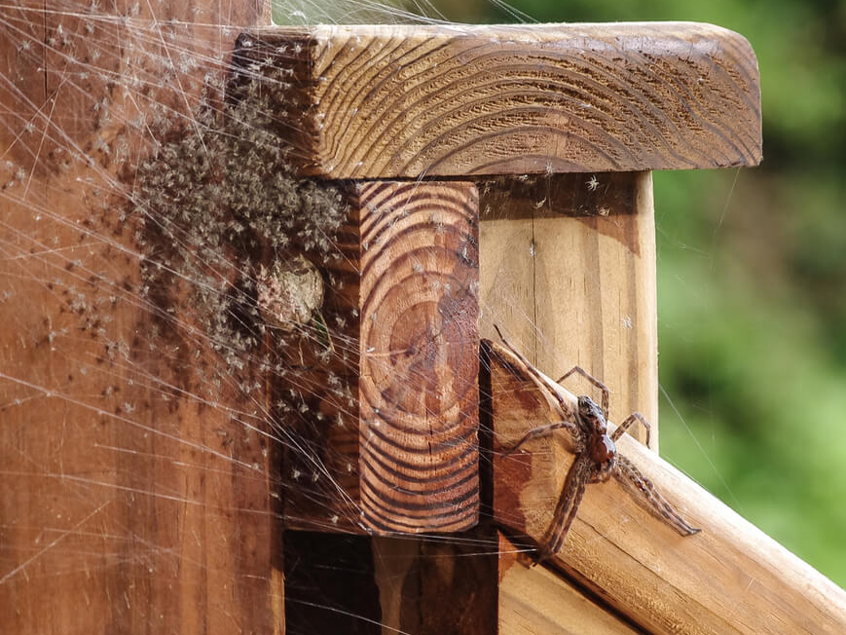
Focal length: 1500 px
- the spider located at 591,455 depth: 0.398 metres
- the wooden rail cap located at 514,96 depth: 0.388 metres
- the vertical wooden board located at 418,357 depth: 0.385 metres
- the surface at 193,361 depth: 0.383 metres
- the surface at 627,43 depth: 0.393 metres
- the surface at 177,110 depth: 0.379 metres
